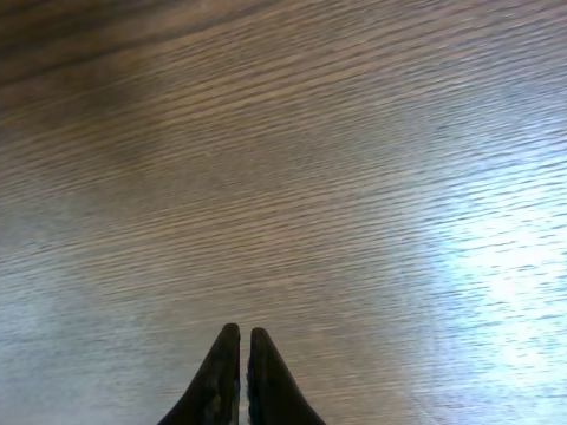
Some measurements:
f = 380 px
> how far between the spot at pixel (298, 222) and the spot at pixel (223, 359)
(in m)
Approx. 0.087 metres.
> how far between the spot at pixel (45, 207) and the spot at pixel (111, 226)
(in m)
Approx. 0.030 metres.
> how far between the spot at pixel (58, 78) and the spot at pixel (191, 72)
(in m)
Approx. 0.051 metres.
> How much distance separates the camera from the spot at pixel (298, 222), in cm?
Approx. 15.5 centimetres.
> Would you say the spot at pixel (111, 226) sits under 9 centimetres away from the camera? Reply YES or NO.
NO.
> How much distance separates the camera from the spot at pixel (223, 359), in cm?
Approx. 7.4 centimetres.
